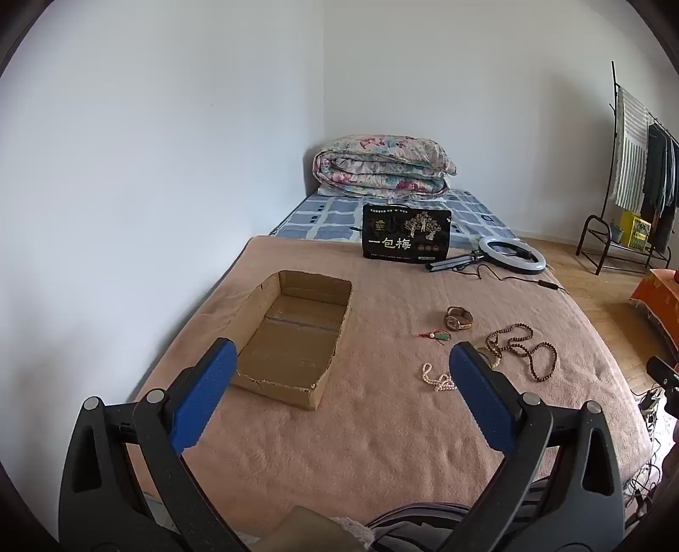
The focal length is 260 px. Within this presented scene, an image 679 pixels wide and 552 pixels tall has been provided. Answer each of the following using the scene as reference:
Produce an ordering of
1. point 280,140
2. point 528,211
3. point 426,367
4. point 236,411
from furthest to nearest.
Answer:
point 528,211 → point 280,140 → point 426,367 → point 236,411

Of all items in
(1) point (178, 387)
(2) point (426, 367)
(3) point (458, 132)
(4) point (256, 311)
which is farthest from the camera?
(3) point (458, 132)

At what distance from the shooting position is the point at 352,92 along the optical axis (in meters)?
1.446

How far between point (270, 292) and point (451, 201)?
1214 mm

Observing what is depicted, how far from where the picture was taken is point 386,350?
0.431 m

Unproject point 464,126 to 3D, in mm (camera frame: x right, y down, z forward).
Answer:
(834, -965, 1445)

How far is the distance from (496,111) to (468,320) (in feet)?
5.523

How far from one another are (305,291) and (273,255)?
0.756 feet

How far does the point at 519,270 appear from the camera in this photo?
2.122 ft

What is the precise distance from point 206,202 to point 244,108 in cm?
31.9

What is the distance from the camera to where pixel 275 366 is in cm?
39.0

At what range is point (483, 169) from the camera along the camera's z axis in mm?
1561

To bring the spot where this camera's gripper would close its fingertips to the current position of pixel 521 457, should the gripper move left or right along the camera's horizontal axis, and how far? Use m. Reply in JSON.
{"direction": "right", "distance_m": 0.048}

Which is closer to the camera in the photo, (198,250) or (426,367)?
(426,367)

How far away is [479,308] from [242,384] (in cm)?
49.5

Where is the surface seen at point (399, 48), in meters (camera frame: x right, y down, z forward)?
(0.384, -1.455, 1.241)

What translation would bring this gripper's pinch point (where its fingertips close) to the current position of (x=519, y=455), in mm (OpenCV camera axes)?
(48, 15, -87)

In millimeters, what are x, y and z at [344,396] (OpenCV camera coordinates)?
(5, 187, 356)

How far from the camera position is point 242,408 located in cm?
32.6

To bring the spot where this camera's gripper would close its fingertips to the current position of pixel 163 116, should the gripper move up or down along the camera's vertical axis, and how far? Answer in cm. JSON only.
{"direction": "up", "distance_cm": 31.6}

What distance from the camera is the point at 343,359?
418 millimetres

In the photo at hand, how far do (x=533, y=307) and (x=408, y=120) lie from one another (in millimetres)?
1454

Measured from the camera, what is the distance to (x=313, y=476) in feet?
0.804

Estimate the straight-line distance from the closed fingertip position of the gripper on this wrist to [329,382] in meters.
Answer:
0.284

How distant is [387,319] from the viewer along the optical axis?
0.504 m

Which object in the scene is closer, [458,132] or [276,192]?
[276,192]

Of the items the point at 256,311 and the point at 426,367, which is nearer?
the point at 426,367
